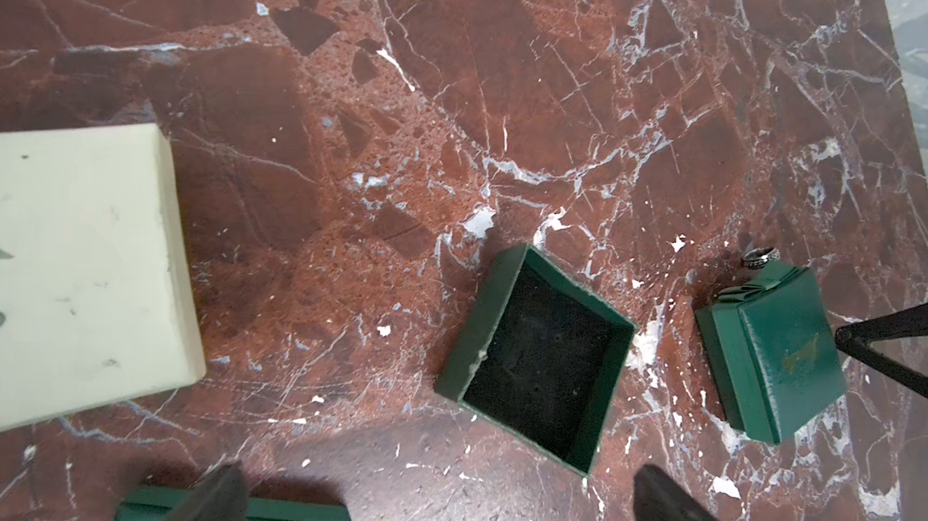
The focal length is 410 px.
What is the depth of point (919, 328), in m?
0.265
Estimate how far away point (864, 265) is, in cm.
38.6
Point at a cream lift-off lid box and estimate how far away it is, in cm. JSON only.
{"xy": [26, 312], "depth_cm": 12.8}
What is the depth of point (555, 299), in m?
0.227
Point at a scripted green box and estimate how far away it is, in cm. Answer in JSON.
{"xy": [538, 355], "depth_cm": 21.9}
